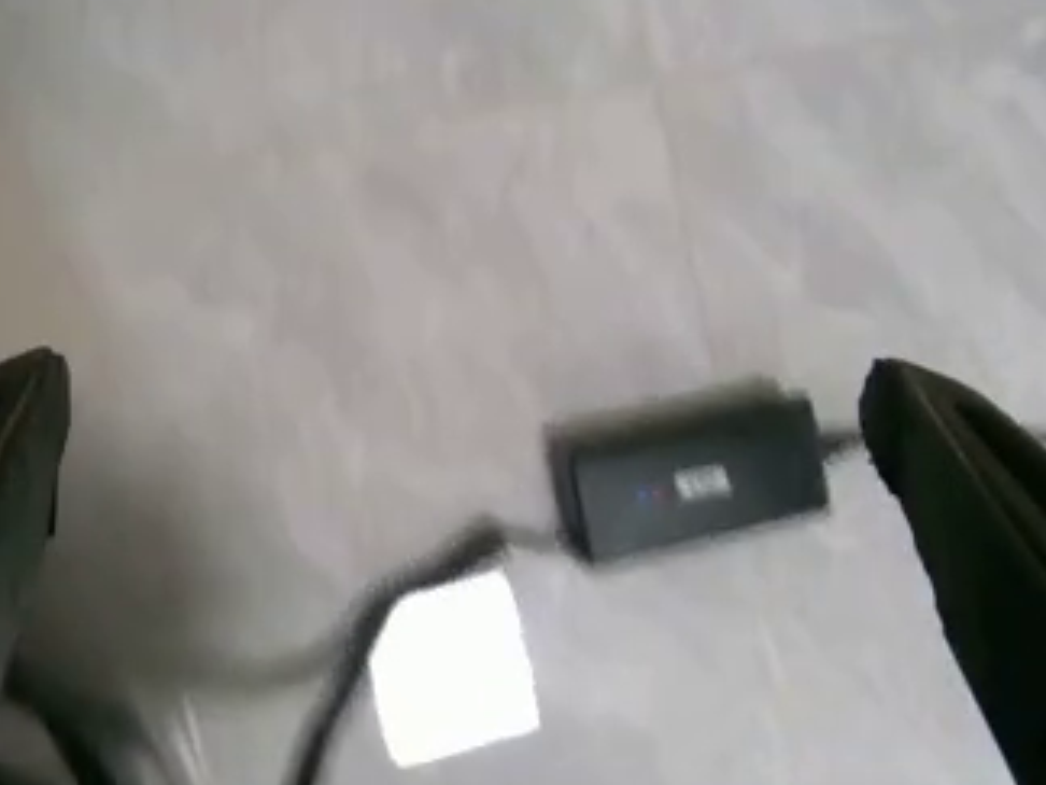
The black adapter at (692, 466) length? approximately 0.210 m
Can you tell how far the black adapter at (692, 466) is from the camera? approximately 0.806 m
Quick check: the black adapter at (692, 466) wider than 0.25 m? no
